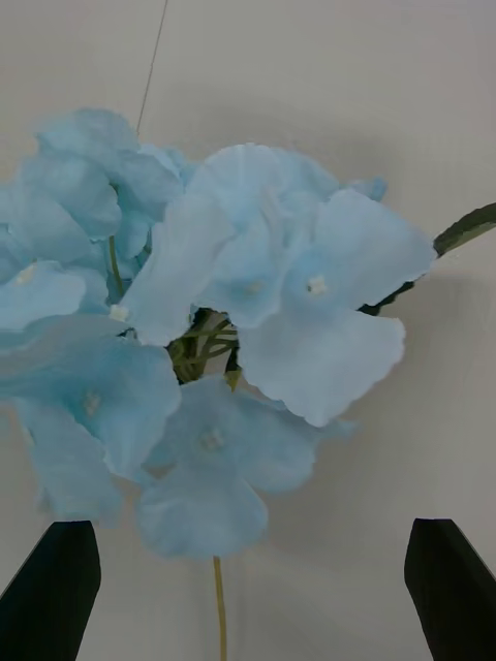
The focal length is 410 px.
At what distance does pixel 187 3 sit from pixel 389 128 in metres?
0.105

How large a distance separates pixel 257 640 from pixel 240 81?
259 mm

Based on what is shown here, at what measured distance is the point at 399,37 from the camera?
17.0 cm

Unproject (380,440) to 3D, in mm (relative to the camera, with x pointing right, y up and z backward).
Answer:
(62, -49, -181)

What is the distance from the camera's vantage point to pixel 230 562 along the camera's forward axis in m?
0.191

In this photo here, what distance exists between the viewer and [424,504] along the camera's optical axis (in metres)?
0.181

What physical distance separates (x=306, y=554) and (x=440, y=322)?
122 millimetres

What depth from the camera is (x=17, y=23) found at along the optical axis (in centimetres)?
18.5

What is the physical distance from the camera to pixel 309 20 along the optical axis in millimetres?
173

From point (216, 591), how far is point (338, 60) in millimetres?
248

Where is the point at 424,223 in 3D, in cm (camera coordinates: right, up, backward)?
(7.8, 4.7, -17.4)

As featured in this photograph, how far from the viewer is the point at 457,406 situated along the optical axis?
0.178 metres

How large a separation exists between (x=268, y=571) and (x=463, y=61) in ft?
0.793

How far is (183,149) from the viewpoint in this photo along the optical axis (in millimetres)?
181

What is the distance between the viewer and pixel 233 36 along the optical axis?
0.176 m

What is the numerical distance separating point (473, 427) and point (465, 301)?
56 millimetres

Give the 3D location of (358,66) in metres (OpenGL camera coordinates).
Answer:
(0.049, 0.114, -0.172)

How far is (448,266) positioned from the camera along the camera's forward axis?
0.174 m
